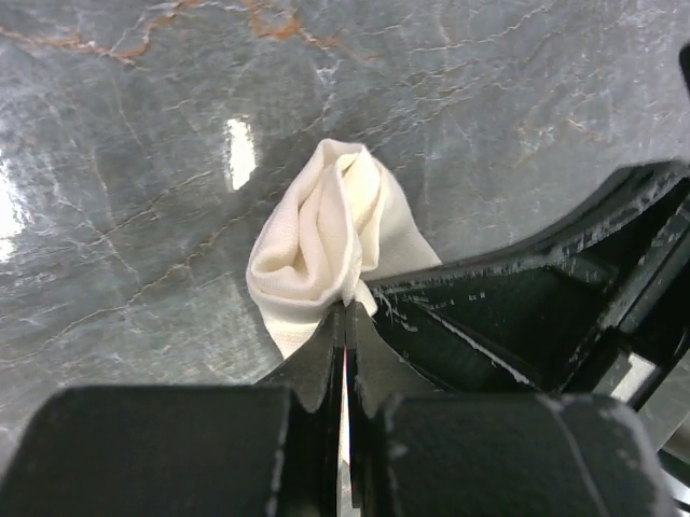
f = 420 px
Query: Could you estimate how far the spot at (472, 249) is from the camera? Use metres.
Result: 0.224 metres
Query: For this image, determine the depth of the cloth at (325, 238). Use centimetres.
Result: 14.4 centimetres
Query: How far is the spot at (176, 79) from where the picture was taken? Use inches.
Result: 5.1 inches
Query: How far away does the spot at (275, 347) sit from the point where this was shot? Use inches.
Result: 7.2 inches
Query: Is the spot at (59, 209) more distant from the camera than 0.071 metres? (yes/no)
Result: yes
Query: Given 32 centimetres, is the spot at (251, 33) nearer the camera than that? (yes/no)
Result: yes
